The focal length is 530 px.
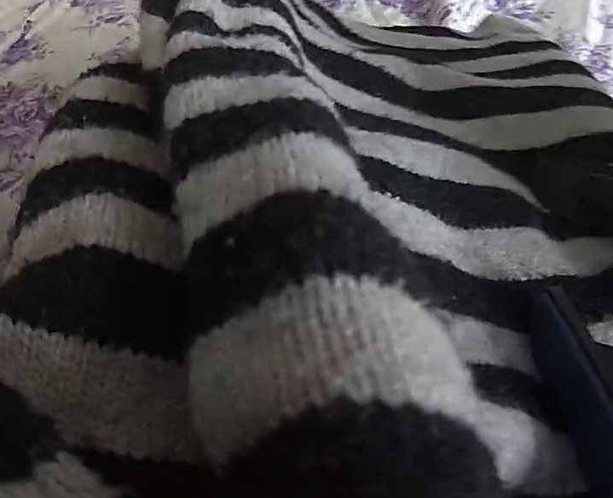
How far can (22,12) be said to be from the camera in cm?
37.1

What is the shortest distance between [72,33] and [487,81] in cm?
32.4

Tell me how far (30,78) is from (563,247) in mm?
339

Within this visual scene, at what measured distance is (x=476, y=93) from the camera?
0.155 metres

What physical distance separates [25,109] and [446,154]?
10.86 inches

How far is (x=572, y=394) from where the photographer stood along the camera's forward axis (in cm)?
8.4

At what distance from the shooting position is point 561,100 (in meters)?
0.152

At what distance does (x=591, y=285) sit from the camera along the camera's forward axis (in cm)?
10.9

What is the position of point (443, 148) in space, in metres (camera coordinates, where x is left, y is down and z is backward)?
(-0.036, -0.026, -0.135)

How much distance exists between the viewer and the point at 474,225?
11.9 cm

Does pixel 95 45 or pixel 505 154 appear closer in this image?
pixel 505 154

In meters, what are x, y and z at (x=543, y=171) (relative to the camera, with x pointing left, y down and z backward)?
(-0.063, -0.020, -0.130)

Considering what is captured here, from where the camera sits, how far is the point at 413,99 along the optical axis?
5.95 inches

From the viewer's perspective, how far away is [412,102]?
0.150 metres

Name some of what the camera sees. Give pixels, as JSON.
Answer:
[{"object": "black-and-grey striped knitted garment", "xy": [284, 258]}]
